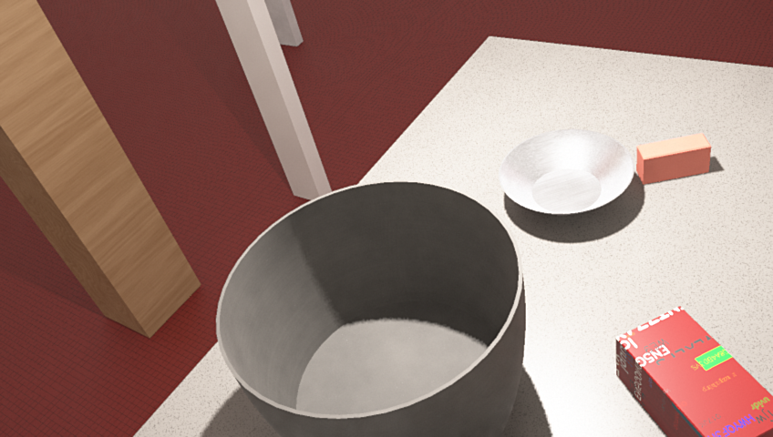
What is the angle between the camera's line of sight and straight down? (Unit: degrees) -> 49
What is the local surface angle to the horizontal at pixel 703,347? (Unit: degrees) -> 0
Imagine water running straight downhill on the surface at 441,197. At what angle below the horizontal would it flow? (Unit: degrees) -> 89
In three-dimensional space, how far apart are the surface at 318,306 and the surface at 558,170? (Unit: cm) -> 29.3
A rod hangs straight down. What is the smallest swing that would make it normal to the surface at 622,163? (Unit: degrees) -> 46
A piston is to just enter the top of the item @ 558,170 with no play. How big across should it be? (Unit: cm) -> 12.6
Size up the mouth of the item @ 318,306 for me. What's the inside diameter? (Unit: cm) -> 21.7
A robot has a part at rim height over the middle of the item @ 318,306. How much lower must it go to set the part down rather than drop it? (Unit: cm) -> 13.1
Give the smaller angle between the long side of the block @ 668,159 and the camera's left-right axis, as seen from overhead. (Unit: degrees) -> 2
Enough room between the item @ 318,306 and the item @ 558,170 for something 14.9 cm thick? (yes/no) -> no
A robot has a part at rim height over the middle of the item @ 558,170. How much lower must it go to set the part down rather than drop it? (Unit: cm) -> 2.8
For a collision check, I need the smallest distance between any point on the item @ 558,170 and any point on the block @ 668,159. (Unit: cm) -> 1.0
